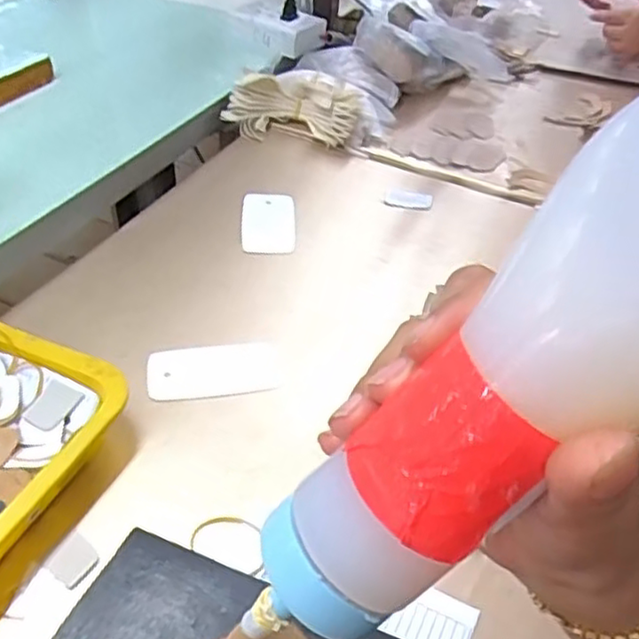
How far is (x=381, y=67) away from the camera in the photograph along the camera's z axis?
34.66 inches

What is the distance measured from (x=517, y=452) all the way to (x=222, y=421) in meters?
0.363

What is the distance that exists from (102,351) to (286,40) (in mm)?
561

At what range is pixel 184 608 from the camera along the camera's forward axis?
1.221ft

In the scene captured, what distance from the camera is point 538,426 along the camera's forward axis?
156 millimetres

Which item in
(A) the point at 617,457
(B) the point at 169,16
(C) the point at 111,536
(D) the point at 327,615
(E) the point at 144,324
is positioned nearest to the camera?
(A) the point at 617,457

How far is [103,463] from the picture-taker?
46.6 cm

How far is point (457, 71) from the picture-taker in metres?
0.941

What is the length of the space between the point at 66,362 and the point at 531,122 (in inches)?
26.35

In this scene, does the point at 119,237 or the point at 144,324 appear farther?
the point at 119,237

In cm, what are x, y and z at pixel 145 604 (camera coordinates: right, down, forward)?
(-9.5, 15.5, 37.2)

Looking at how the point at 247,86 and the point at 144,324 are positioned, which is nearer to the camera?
the point at 144,324

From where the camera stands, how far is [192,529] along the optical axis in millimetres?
433

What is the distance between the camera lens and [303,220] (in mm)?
703

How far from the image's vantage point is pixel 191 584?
1.254 feet

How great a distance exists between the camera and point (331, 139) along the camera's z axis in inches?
31.94

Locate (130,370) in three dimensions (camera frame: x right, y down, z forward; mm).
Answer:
(-148, 40, 534)

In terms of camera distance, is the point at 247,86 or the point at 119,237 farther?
the point at 247,86

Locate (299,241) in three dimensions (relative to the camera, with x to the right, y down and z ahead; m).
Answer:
(-0.020, -0.076, 0.675)

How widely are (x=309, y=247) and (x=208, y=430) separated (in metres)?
0.243

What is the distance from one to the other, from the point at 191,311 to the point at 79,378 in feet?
0.439

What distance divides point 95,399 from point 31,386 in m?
0.046

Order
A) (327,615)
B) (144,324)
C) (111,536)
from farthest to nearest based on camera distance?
(144,324) → (111,536) → (327,615)
